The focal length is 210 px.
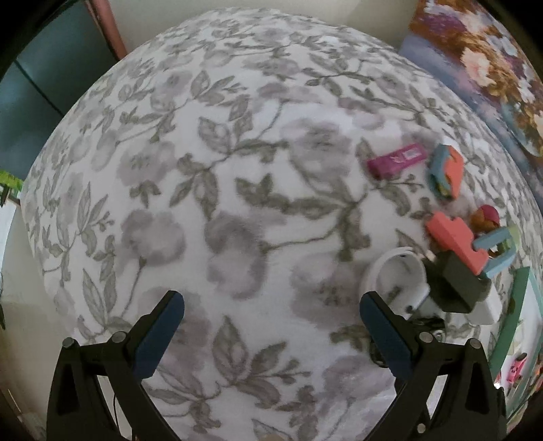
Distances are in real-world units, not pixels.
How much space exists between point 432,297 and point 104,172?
0.352 meters

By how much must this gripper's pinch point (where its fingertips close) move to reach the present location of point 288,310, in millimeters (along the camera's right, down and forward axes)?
(13, 20, 10)

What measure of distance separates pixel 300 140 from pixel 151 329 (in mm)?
176

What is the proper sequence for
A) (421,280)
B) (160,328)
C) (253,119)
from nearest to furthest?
1. (160,328)
2. (421,280)
3. (253,119)

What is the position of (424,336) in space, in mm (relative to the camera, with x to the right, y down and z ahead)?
(64, 43, 61)

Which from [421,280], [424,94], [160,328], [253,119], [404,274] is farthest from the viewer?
[424,94]

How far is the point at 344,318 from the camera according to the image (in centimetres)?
13.8

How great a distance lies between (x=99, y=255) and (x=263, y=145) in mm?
186

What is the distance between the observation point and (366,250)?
0.491 feet

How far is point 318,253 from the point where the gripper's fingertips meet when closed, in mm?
45

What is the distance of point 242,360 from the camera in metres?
0.131

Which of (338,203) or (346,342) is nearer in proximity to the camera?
(346,342)

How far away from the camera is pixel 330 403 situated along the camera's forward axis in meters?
0.121

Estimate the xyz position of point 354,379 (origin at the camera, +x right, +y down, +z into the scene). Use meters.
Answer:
(0.067, 0.116, 0.126)

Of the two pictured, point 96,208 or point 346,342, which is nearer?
point 346,342

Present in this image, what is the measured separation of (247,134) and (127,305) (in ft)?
0.605

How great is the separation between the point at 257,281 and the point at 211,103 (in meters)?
0.185

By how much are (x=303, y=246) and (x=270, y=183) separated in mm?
56

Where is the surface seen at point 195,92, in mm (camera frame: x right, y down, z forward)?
(-88, -164, 192)

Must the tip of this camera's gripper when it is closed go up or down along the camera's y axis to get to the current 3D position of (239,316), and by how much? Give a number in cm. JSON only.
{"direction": "down", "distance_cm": 2.4}

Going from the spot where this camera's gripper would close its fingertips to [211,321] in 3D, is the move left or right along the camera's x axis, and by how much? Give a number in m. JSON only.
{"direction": "left", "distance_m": 0.043}

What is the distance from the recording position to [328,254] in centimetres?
14.9

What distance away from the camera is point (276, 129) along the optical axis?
174 mm

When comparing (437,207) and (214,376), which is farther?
(437,207)

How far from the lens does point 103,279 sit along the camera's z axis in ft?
0.472

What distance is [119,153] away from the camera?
0.175 metres

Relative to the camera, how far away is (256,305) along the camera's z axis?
0.141m
